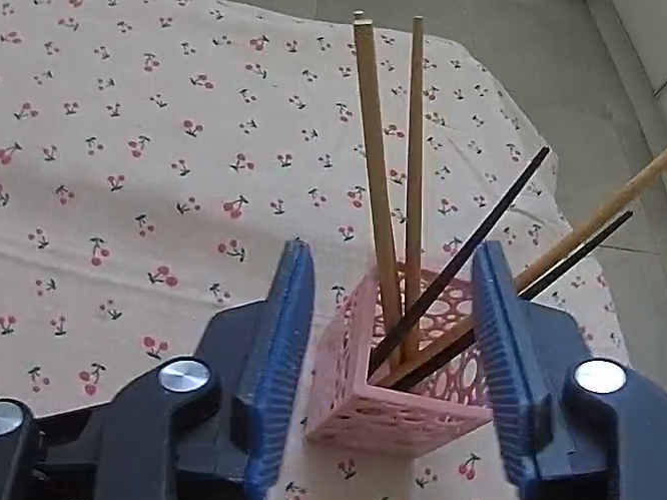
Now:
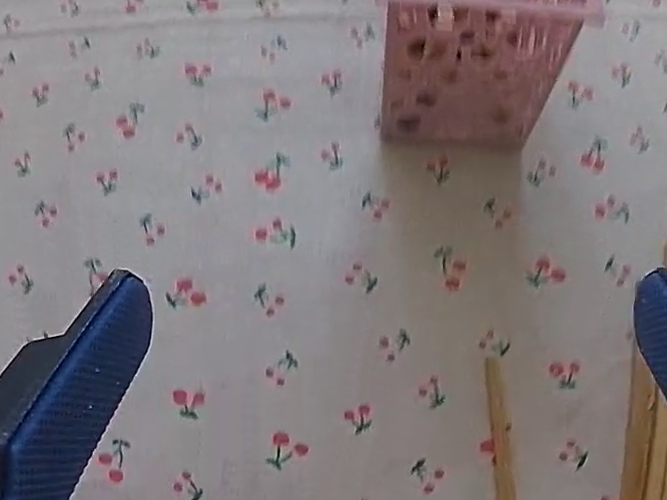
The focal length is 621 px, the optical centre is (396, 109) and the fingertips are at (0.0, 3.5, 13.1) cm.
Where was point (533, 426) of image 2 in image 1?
out of view
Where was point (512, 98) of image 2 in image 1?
[419, 437]
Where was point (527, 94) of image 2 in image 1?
[432, 438]
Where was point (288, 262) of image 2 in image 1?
out of view
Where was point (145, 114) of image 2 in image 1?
[106, 375]
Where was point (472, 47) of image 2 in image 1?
[402, 416]
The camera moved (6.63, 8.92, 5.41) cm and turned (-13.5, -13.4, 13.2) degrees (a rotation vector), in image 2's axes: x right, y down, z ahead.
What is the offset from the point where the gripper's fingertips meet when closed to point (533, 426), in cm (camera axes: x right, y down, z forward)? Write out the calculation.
Same point in image 1: out of view, so can't triangulate
Depth by eye ≈ 22.1 cm
Right of the camera ≈ 5.5 cm
Down from the camera ≈ 12.7 cm
From the fingertips = (right, down, depth) - fingertips = (5.5, 12.7, 22.1) - (0.0, 3.5, 13.1) = (5.5, 9.2, 9.0) cm
Would closing now pinch that exact spot? no
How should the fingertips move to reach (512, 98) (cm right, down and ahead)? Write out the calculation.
Same point in image 1: (419, 437)
Lens distortion: too large to triangulate
Depth by eye ≈ 24.7 cm
Right of the camera = (x - centre x) · depth / focal length = (512 - 396) · 24.7 / 621 = 4.6 cm
Down from the camera = (y - centre y) · depth / focal length = (98 - 109) · 24.7 / 621 = -0.4 cm
From the fingertips = (right, down, depth) - fingertips = (4.6, -0.4, 24.7) - (0.0, 3.5, 13.1) = (4.6, -3.9, 11.6) cm
Would closing now pinch that exact spot? no
